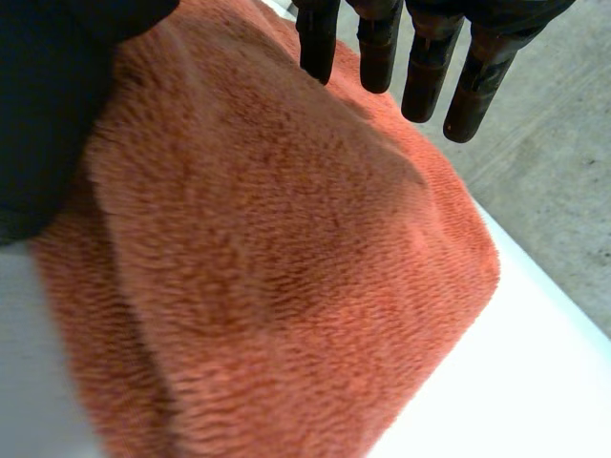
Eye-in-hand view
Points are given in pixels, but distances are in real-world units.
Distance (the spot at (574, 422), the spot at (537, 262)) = 16.4in
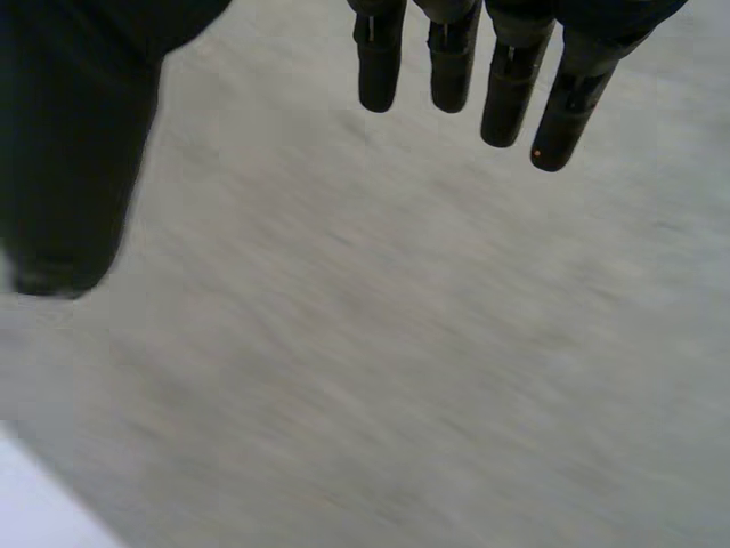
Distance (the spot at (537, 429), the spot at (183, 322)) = 19.1in
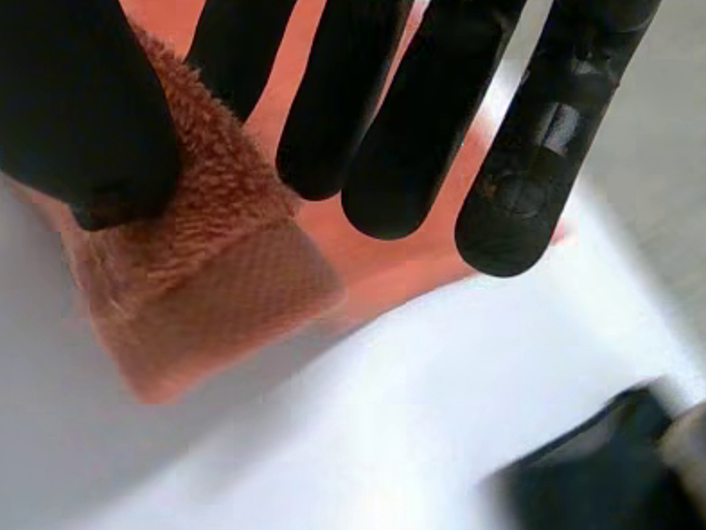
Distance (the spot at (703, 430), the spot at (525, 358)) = 3.0in
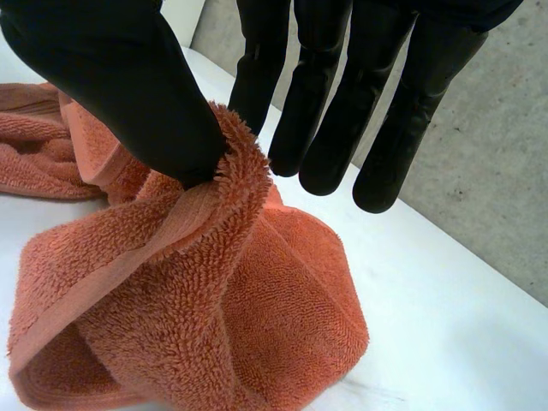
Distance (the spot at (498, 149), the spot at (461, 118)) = 3.2in
